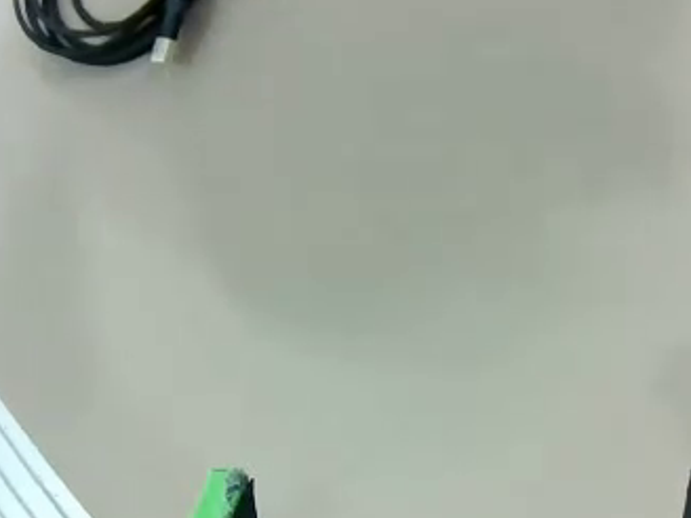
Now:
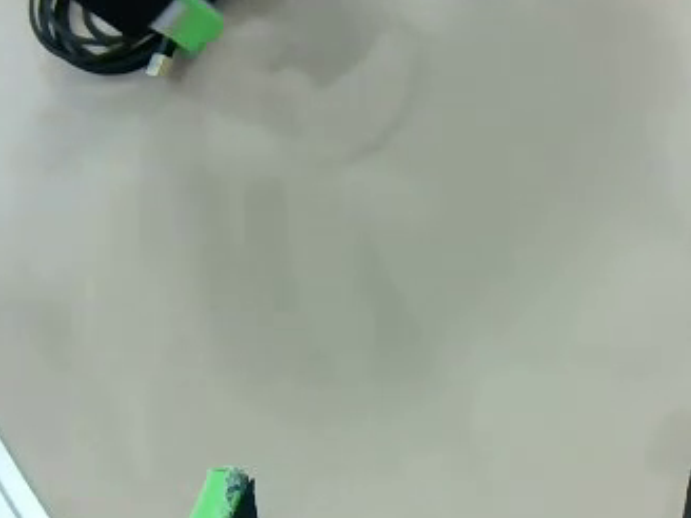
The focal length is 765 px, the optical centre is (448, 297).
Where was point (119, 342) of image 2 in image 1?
[156, 358]
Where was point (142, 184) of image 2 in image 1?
[159, 183]
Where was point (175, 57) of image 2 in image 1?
[181, 40]
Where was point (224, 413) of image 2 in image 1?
[279, 427]
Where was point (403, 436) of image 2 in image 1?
[477, 438]
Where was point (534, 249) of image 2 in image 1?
[601, 221]
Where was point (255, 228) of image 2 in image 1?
[289, 221]
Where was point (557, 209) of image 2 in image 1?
[622, 174]
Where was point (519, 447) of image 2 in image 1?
[604, 440]
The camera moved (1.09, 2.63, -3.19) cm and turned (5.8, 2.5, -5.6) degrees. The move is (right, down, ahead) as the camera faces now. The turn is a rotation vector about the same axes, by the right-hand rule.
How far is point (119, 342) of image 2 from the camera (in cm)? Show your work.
In image 1: (156, 358)
Lens distortion: too large to triangulate
Depth ≈ 37.1 cm
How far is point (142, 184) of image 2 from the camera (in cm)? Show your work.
In image 1: (159, 183)
Lens distortion: too large to triangulate
Depth ≈ 38.7 cm
